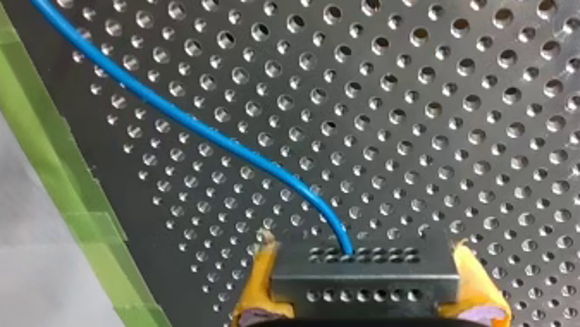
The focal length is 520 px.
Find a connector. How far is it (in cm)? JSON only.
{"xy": [364, 286], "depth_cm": 11.3}
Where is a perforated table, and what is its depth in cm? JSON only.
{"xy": [575, 102], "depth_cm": 26.8}
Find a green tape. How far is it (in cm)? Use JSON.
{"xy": [49, 164], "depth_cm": 34.3}
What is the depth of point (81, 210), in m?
0.362
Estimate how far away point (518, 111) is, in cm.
27.2
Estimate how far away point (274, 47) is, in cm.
27.4
